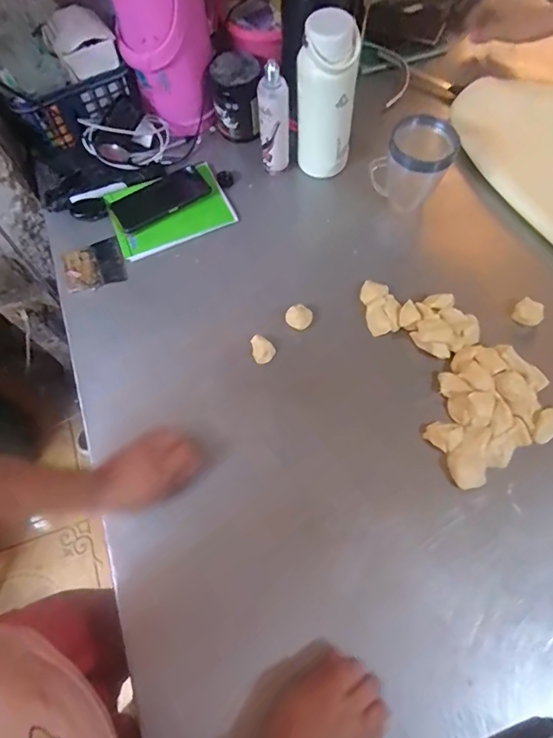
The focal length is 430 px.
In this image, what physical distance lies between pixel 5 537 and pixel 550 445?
4.979 feet

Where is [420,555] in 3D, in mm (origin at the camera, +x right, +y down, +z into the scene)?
(190, 246, 575)

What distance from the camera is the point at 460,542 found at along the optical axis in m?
0.562

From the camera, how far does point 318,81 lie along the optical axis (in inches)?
25.70

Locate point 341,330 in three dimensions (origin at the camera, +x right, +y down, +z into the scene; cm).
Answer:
(10.6, -6.2, 70.4)

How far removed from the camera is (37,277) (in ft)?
3.315

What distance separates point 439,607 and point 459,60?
111.9cm

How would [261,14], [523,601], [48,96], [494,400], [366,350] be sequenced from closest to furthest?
[523,601] → [494,400] → [366,350] → [48,96] → [261,14]

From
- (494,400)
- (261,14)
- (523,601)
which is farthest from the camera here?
(261,14)

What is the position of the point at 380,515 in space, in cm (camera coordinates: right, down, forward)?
(14.8, 20.9, 62.0)

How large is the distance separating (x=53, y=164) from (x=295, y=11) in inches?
19.40

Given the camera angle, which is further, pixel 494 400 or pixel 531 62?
pixel 531 62

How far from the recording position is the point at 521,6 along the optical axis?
2.841 feet

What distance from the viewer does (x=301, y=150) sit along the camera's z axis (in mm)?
765

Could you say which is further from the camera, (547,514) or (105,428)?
(105,428)

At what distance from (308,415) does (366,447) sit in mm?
102

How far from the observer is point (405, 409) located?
64.9cm

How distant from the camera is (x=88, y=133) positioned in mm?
771

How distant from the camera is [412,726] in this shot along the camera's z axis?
499 mm

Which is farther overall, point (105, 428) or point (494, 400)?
point (105, 428)

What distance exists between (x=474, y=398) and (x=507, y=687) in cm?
34.6

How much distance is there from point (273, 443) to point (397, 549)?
0.767 ft

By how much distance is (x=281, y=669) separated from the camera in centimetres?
51.7
